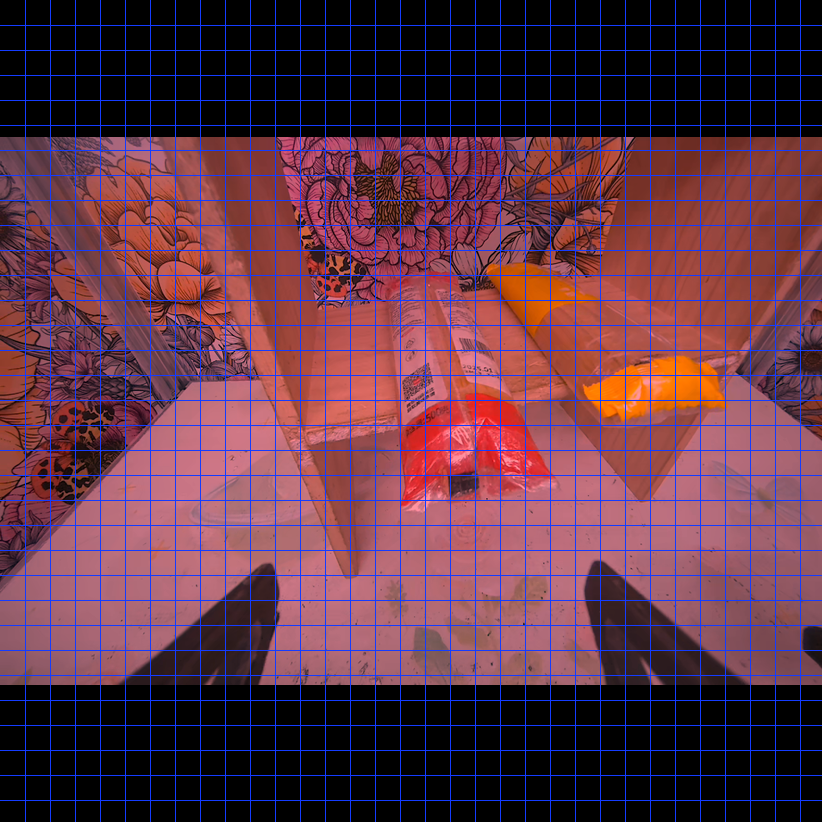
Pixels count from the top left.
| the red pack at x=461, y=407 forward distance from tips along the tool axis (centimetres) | 9 |
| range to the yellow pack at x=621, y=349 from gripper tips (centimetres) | 20 |
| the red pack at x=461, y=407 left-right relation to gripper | right |
